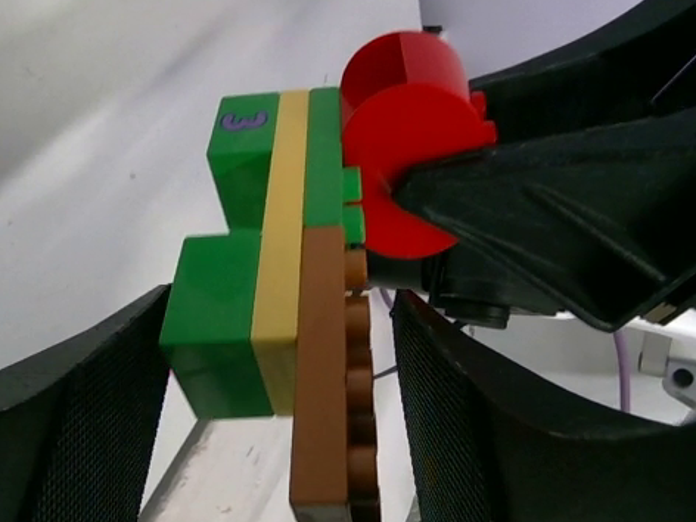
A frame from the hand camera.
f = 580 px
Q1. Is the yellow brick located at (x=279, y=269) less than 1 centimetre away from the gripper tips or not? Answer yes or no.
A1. no

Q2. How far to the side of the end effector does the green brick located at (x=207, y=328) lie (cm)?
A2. 1.3 left

